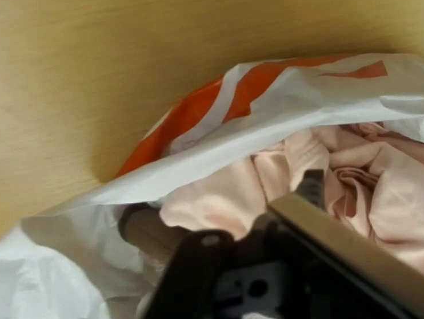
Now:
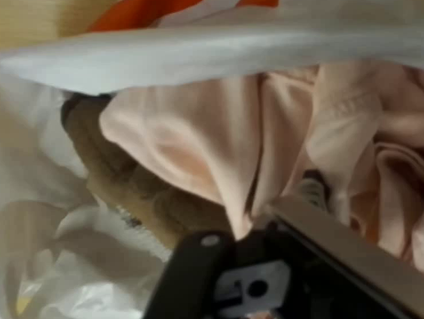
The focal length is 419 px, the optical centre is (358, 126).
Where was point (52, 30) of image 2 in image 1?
[92, 175]
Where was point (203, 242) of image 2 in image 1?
on the gripper
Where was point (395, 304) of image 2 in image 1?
on the gripper
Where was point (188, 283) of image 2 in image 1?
on the gripper
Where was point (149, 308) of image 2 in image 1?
on the gripper
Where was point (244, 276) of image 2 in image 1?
on the gripper
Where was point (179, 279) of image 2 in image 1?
on the gripper
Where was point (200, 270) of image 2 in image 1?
on the gripper
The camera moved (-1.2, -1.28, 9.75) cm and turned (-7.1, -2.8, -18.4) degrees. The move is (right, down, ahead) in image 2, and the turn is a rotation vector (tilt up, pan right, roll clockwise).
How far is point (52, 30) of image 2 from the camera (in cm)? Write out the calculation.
Match in image 1: (92, 175)
Lens distortion: small
Without the rotation = (92, 175) rotated by (7.1, 2.8, 18.4) degrees = (125, 42)
Shift in x = 125 - 52 = 73 px
Pixels from centre = 125 - 358 = -233 px
Depth = (focal length * move right - pixels from centre * move ahead) / shift = (419 * (-1.2) - (-233) * 9.75) / 73 = (-502.8 - (-2271.75)) / 73 = 1768.95 / 73 = 24.2 cm
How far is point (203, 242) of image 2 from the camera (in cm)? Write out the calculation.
Match in image 1: it moves with the camera, so can't triangulate
Depth by eye ≈ 10.0 cm
